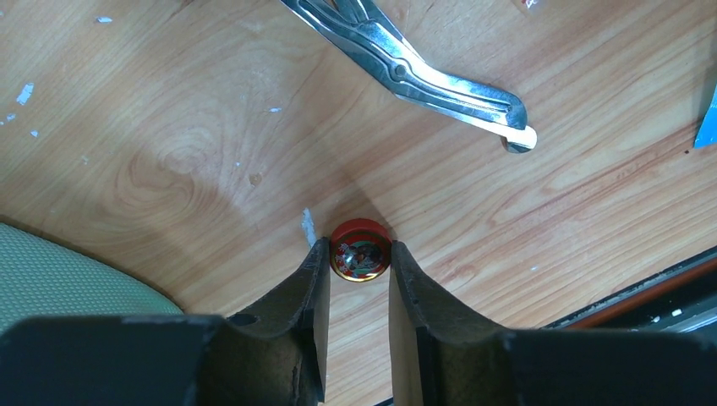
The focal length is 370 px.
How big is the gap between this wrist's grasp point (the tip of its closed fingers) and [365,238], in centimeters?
0.9

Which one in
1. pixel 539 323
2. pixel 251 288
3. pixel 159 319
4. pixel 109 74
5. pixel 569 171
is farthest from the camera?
pixel 539 323

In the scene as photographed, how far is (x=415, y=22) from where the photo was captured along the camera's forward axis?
112mm

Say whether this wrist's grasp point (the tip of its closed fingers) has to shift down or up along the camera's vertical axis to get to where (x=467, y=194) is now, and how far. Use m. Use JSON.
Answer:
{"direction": "up", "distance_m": 0.022}

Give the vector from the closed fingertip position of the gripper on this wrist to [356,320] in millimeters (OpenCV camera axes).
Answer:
(-3, 37, 25)

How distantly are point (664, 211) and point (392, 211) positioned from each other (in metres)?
0.115

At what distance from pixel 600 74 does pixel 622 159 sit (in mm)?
36

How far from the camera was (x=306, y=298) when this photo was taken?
8.8 cm

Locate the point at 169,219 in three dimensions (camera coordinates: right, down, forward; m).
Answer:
(-0.076, 0.005, 0.141)

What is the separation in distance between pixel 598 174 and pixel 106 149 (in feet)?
0.598

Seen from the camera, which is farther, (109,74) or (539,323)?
(539,323)

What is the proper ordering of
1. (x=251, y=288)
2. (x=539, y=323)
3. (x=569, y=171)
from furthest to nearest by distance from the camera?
(x=539, y=323)
(x=251, y=288)
(x=569, y=171)

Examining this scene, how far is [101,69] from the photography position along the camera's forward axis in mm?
114

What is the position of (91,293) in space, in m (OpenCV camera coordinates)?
(-0.102, 0.032, 0.135)

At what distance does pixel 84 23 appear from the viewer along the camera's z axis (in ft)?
0.352

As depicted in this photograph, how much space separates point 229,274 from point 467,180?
0.106 meters

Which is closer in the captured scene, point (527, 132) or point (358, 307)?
point (527, 132)

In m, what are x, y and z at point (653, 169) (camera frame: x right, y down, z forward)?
(0.113, -0.015, 0.142)

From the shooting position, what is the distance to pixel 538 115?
12.8cm

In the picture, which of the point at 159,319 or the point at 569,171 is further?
the point at 569,171

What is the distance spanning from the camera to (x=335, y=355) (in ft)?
0.610

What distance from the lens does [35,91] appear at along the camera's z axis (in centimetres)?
11.6

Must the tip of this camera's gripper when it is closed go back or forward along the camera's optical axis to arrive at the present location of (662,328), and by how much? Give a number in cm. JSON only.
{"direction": "forward", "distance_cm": 4.0}

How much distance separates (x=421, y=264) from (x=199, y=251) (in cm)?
9.3

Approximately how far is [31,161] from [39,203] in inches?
0.68

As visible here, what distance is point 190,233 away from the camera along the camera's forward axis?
5.72 inches

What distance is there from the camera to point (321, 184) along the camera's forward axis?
138 millimetres
